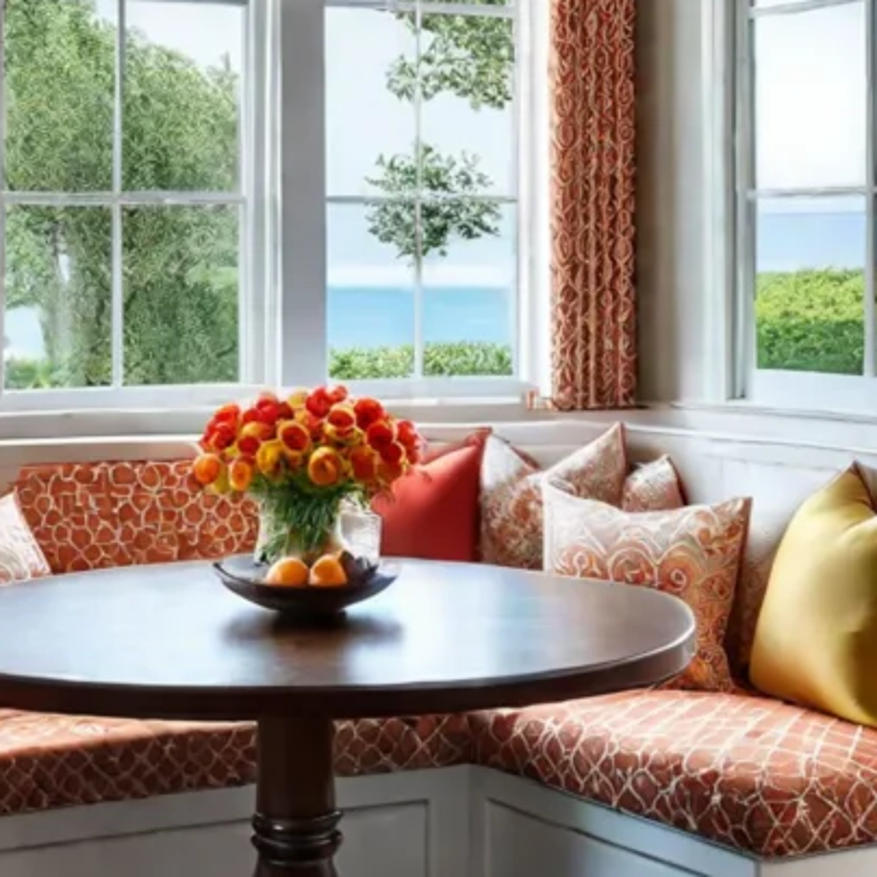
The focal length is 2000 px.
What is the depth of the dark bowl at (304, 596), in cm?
318.8
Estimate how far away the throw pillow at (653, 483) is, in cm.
443.4
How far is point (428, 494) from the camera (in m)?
4.434
